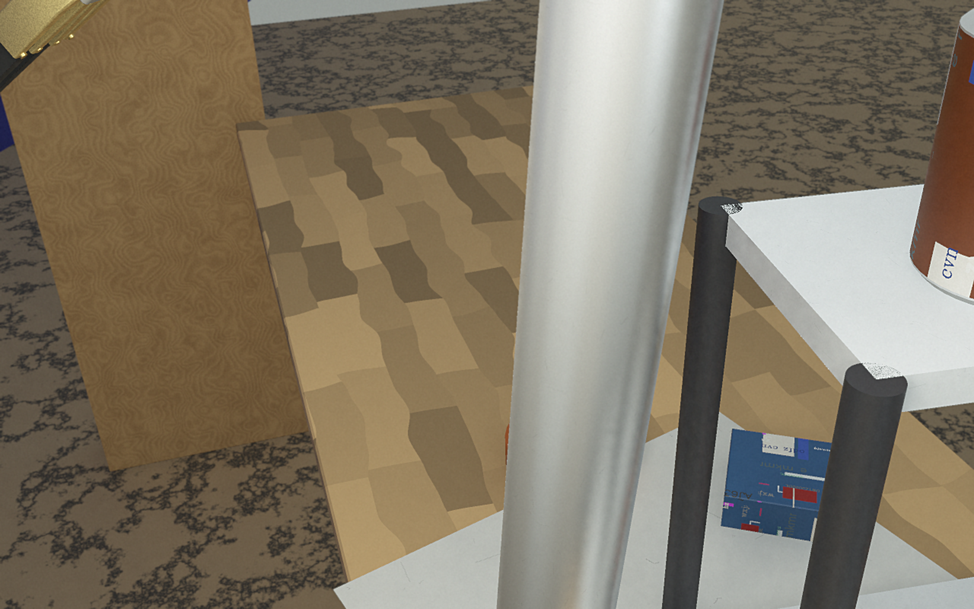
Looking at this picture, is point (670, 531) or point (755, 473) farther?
point (755, 473)

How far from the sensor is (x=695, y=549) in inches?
23.63

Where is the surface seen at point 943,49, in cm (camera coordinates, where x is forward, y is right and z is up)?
(397.6, 183.8, 102.5)

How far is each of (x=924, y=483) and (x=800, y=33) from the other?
3.819 metres

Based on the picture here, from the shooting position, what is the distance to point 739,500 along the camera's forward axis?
28.82 inches

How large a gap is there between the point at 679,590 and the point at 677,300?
466 millimetres

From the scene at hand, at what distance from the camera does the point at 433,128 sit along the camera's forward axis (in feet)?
4.890

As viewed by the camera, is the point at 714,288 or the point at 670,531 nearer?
the point at 714,288

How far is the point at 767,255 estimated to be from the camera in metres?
0.447

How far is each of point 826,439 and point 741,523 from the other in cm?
14.3

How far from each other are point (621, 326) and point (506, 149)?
114.1 centimetres

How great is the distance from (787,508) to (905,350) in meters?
0.374

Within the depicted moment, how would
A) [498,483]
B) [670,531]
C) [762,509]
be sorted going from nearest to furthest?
[670,531] < [762,509] < [498,483]

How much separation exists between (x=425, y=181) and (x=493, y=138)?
0.176 meters

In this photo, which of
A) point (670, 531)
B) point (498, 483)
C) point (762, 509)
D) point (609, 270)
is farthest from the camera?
point (498, 483)

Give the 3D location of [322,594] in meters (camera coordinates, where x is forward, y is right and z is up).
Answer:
(1.594, -0.266, -0.469)

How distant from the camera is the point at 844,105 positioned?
3.460 meters

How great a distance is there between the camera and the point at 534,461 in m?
0.329

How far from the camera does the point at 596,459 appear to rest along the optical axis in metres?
0.321

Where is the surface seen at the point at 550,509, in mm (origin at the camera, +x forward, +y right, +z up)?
(336, 22, -70)

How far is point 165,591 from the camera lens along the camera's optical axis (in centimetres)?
160.8

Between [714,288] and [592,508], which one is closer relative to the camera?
[592,508]

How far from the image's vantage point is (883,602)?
0.660 m
